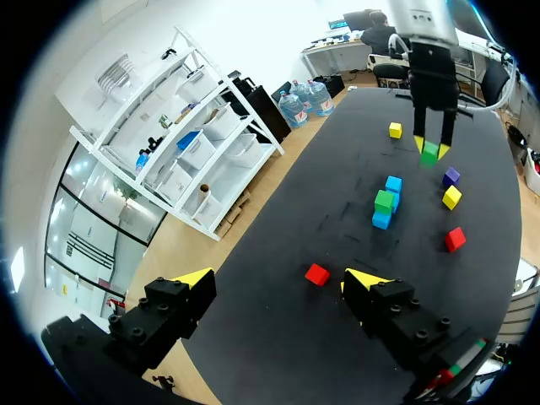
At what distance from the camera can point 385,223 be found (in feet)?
0.905

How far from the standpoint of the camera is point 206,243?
1648 millimetres

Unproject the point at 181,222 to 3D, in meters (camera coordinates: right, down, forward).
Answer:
(-1.297, 0.214, 2.136)

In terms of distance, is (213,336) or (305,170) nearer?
(213,336)

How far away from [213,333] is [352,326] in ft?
1.084

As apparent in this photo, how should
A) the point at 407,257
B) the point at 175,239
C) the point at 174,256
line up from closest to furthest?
the point at 407,257, the point at 174,256, the point at 175,239

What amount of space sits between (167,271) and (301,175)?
82.50 inches

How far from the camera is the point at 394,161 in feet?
1.147

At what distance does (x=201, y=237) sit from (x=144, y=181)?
82.9cm

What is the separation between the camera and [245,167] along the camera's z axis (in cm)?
167.8

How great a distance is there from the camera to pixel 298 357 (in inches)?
9.37

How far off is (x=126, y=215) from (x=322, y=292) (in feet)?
9.949

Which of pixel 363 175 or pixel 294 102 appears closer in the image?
pixel 363 175

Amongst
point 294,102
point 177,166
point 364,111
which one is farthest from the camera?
point 294,102

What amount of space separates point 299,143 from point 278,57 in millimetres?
1261

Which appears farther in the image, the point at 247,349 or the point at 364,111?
the point at 364,111

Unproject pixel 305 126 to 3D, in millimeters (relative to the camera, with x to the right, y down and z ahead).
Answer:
(297, -886, 1830)

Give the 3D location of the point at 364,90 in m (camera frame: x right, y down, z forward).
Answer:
(0.364, -0.491, 0.572)

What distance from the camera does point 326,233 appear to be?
0.356 meters

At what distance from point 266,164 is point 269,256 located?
151.8 centimetres

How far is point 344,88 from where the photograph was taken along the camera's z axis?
5.755 ft

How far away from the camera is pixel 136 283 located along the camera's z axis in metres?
2.055

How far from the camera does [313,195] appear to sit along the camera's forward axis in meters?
0.424
